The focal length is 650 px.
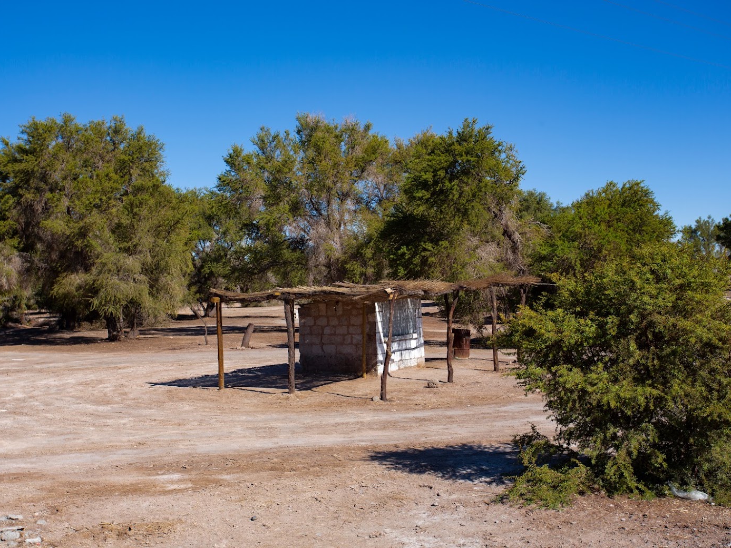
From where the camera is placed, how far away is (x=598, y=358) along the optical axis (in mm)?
7295

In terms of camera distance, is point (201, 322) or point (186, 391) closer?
point (186, 391)

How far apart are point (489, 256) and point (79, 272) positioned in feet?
63.1

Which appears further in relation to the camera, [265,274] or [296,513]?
[265,274]

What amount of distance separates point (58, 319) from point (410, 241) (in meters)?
29.9

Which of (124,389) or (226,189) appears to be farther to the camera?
(226,189)

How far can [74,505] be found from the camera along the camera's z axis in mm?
7437

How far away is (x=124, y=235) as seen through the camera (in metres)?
31.2

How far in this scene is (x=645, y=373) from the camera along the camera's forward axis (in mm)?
7016

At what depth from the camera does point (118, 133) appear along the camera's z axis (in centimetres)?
3444

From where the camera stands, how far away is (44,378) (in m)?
20.4

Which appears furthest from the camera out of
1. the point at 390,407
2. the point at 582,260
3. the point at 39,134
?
the point at 39,134

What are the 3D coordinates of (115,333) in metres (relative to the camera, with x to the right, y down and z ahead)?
(-13.43, 3.21, 34.50)

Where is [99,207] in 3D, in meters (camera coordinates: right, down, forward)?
(-13.08, -3.25, 31.60)

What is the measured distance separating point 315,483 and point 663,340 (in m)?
4.41

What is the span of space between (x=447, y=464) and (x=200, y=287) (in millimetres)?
40703

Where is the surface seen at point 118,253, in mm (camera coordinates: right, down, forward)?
(-11616, -955, 30231)

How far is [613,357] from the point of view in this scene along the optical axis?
7.22 metres

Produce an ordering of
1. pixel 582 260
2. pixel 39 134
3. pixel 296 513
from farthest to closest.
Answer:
pixel 39 134
pixel 582 260
pixel 296 513

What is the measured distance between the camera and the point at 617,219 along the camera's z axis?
81.4ft

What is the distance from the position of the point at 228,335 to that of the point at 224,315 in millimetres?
18735

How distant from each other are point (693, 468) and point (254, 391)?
11.7m

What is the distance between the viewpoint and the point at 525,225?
28.7 metres
